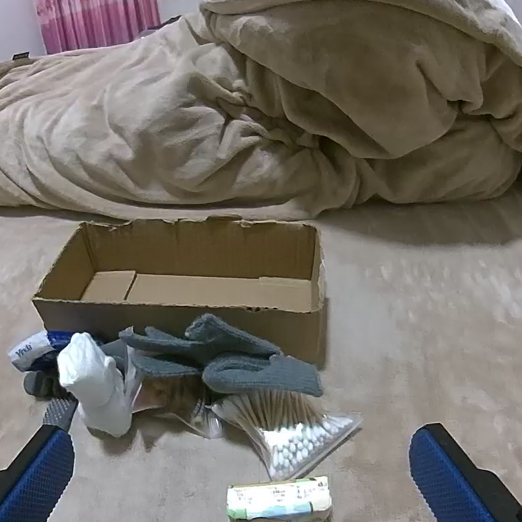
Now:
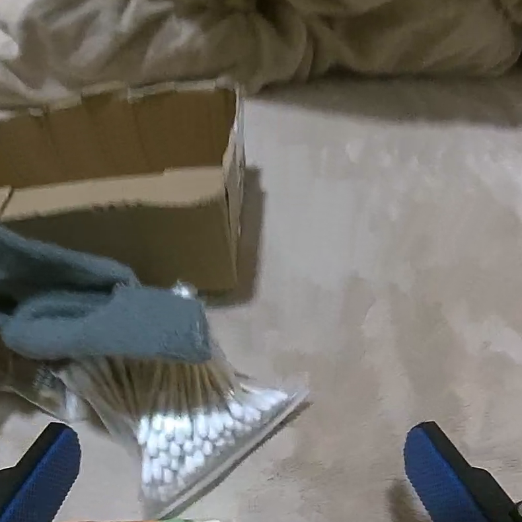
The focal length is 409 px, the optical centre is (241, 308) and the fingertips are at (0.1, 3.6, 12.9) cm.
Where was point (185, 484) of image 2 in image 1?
[294, 469]
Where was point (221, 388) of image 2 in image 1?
[316, 415]
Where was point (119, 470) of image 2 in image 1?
[246, 466]
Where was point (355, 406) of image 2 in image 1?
[387, 431]
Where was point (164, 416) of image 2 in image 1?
[286, 428]
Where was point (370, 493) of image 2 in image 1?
[398, 478]
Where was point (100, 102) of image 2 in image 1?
[220, 223]
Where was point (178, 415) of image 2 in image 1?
[294, 428]
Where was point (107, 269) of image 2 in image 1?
[269, 346]
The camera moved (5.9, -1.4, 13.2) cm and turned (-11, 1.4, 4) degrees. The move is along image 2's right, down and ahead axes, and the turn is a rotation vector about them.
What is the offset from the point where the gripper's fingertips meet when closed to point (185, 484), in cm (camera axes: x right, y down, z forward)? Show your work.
In image 1: (294, 469)
Lens distortion: too large to triangulate
Depth ≈ 15.2 cm
Right of the camera ≈ -2.3 cm
Down from the camera ≈ 7.0 cm
From the fingertips = (right, down, depth) - fingertips = (-2.3, 7.0, 15.2) - (0.1, 3.6, 12.9) = (-2.4, 3.4, 2.3) cm
Between the fingers? no
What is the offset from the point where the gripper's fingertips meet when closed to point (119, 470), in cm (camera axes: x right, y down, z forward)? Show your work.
In image 1: (246, 466)
Lens distortion: too large to triangulate
Depth ≈ 17.2 cm
Right of the camera ≈ -5.6 cm
Down from the camera ≈ 7.5 cm
From the fingertips = (right, down, depth) - fingertips = (-5.6, 7.5, 17.2) - (0.1, 3.6, 12.9) = (-5.7, 3.9, 4.3) cm
Between the fingers? no
